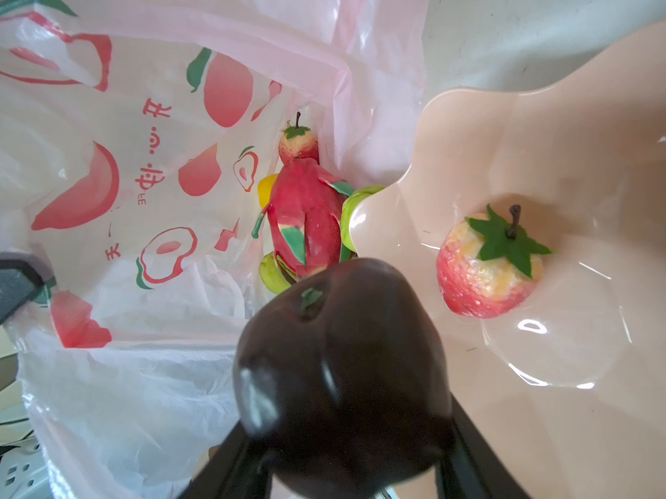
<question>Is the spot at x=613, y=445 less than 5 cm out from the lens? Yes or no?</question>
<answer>no</answer>
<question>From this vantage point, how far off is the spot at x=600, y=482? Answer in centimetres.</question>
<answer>12.6</answer>
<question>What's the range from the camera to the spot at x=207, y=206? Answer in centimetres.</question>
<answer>32.3</answer>
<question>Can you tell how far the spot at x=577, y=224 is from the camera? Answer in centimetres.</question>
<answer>14.6</answer>
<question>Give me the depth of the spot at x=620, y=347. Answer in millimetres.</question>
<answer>132</answer>
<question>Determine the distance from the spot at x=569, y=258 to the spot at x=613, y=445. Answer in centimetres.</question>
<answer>8.8</answer>
